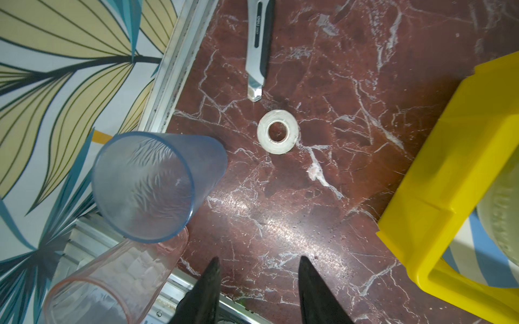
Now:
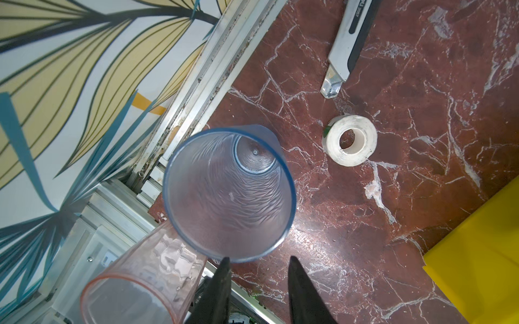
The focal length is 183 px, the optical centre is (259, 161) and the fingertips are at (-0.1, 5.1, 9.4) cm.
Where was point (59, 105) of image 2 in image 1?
[18, 149]
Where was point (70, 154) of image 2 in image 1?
[38, 191]
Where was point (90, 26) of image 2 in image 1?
[34, 83]
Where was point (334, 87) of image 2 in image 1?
[256, 91]
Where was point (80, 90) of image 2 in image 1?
[36, 134]
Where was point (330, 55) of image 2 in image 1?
[246, 67]
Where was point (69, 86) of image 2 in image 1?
[25, 132]
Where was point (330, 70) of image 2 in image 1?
[250, 79]
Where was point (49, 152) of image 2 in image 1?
[16, 191]
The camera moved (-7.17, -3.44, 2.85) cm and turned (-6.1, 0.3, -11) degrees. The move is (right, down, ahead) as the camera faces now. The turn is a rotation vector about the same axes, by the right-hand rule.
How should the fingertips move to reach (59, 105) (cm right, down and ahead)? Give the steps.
Match in image 1: (18, 149)
Lens distortion: small
Corrected for the turn = (18, 149) rotated by (6.1, -0.3, 11) degrees = (18, 81)
Disparity in x = 18 - 59 = -41 px
Pixels from centre = 18 - 259 = -241 px
Depth = (focal length × move right - pixels from centre × move ahead) / disparity = (183 × (-7.17) - (-241) × 2.85) / (-41) = (-1312.11 - (-686.85)) / (-41) = -625.26 / (-41) = 15.3 cm
Right of the camera ≈ -16.9 cm
Down from the camera ≈ -4.3 cm
Offset = (right, down, depth) - fingertips = (-16.9, -4.3, 15.3) - (-0.1, 5.1, 9.4) = (-16.8, -9.4, 5.9) cm
Between the fingers? no
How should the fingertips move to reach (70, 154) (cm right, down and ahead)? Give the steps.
Match in image 1: (38, 191)
Lens distortion: small
Corrected for the turn = (38, 191) rotated by (6.1, -0.3, 11) degrees = (36, 129)
Disparity in x = 36 - 70 = -34 px
Pixels from centre = 36 - 259 = -223 px
Depth = (focal length × move right - pixels from centre × move ahead) / disparity = (183 × (-7.17) - (-223) × 2.85) / (-34) = (-1312.11 - (-635.55)) / (-34) = -676.56 / (-34) = 19.9 cm
Right of the camera ≈ -20.7 cm
Down from the camera ≈ -0.7 cm
Offset = (right, down, depth) - fingertips = (-20.7, -0.7, 19.9) - (-0.1, 5.1, 9.4) = (-20.6, -5.8, 10.5) cm
Between the fingers? no
